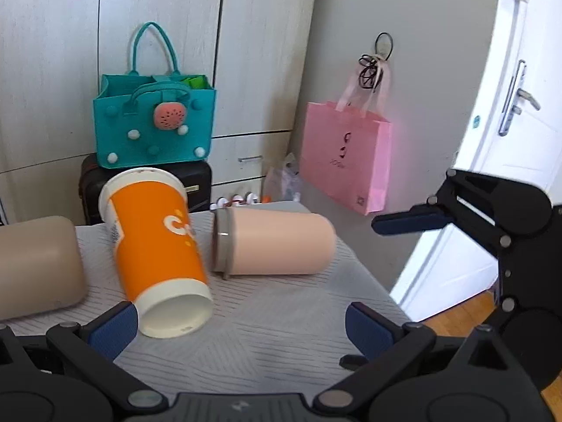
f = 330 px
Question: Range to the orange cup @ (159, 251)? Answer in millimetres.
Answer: About 230 millimetres from the camera.

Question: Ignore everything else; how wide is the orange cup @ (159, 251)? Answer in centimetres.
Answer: The orange cup @ (159, 251): about 6.7 centimetres.

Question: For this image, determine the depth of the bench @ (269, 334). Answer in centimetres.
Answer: It's about 25.7 centimetres away.

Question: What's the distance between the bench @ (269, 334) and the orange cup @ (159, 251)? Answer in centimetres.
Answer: Somewhere around 11.2 centimetres.

